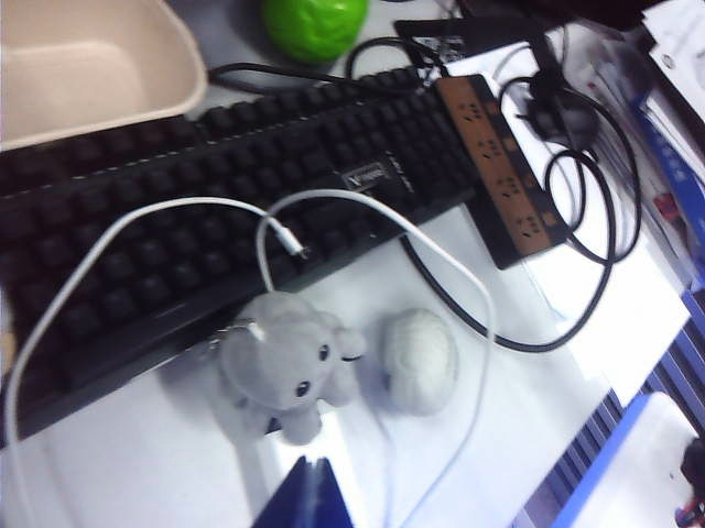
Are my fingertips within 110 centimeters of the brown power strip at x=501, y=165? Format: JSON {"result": true}
